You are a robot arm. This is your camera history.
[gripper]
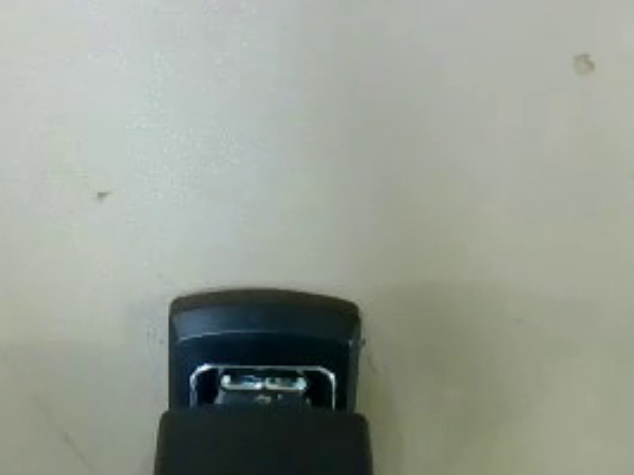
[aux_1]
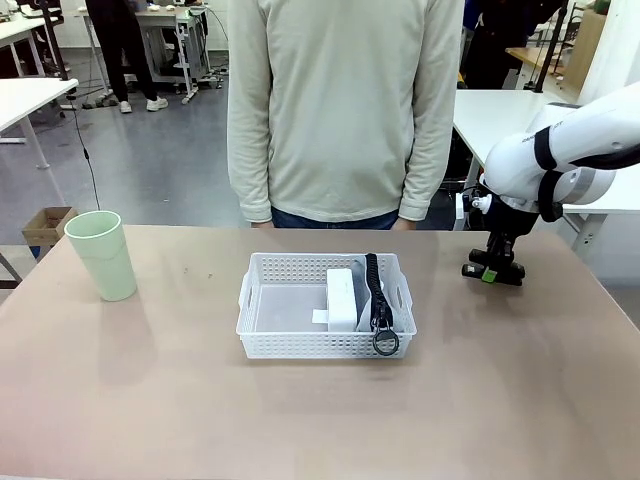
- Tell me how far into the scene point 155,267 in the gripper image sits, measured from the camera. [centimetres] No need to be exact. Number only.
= 14
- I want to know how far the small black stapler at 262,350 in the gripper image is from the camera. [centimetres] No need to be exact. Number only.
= 14
